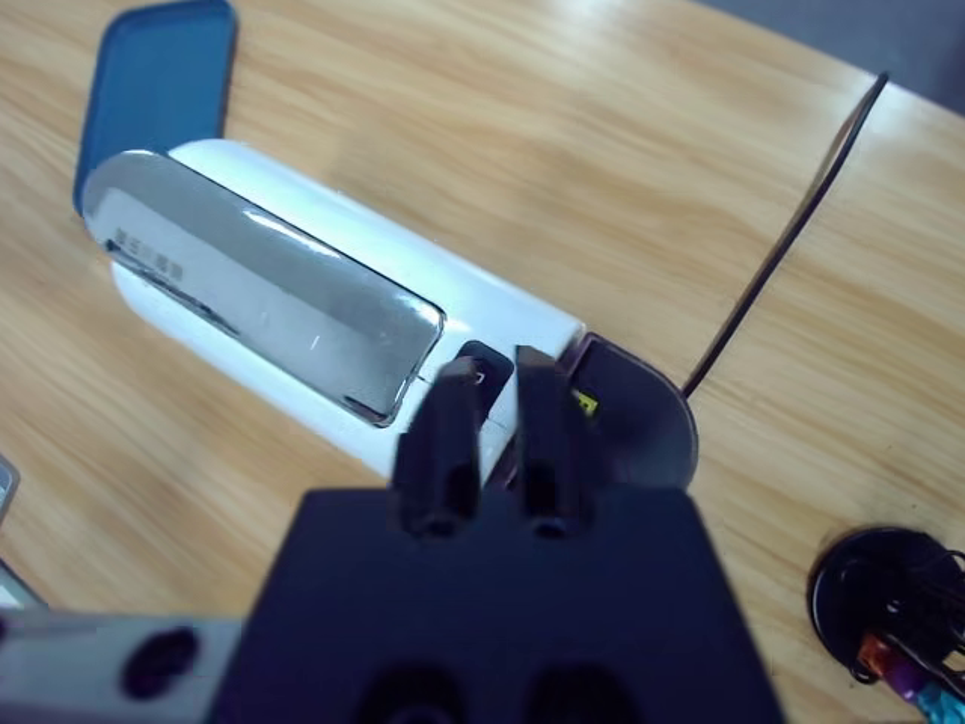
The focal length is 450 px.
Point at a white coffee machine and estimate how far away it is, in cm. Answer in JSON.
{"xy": [302, 319], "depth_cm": 16.8}
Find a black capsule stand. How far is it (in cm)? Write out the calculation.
Location: (888, 604)
Edges: (885, 525), (885, 682)
Span in pixels = 682 - 525 = 157 px
True span ≈ 10.4 cm
Depth = focal length * true span / span in pixels = 450 * 10.4 / 157 = 29.8 cm
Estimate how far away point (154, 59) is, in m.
0.456
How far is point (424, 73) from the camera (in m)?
0.407
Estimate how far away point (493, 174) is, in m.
0.390
